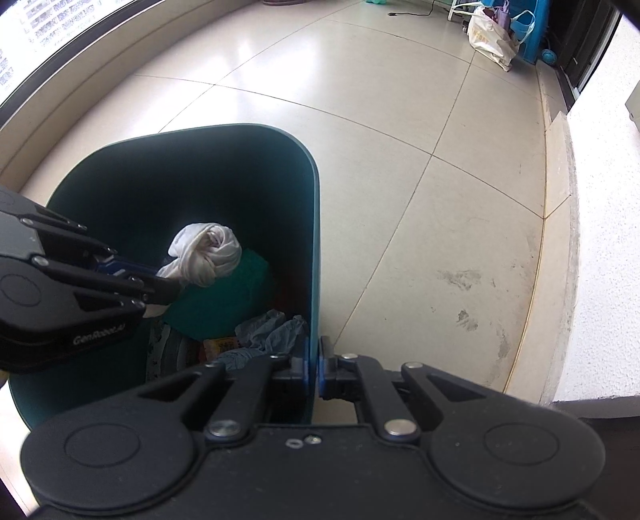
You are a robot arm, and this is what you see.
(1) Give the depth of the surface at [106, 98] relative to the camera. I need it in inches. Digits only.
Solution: 28.2
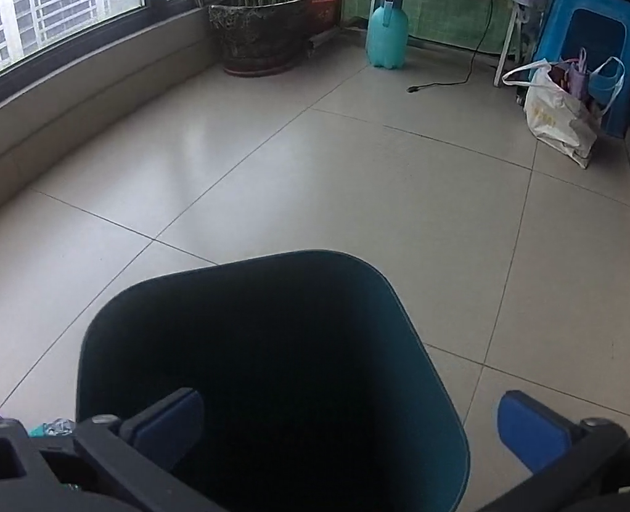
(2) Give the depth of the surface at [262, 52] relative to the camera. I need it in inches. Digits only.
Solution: 52.9
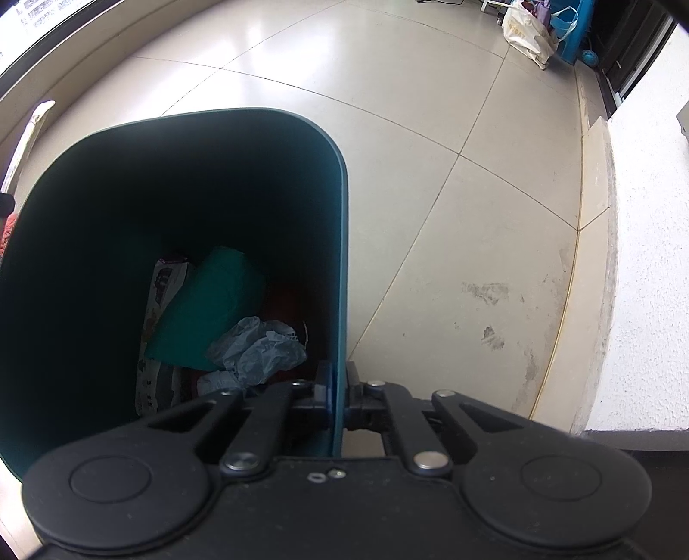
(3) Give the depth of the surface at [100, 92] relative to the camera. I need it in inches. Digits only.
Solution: 23.6
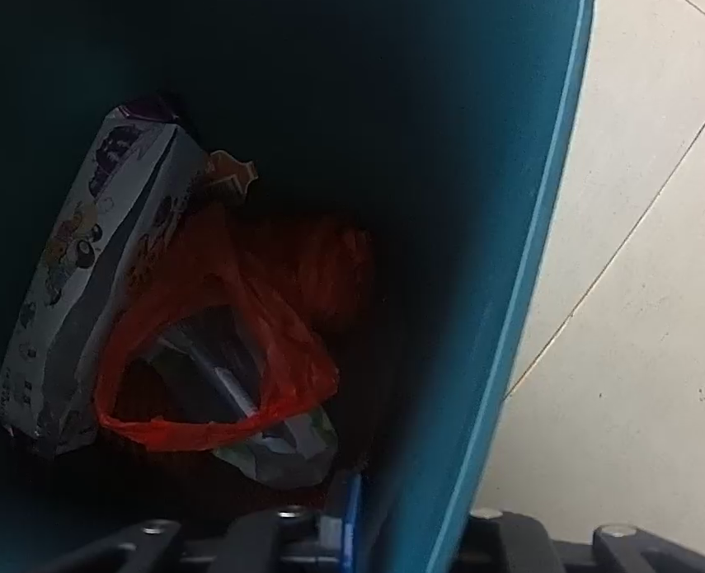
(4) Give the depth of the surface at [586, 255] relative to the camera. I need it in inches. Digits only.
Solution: 15.4
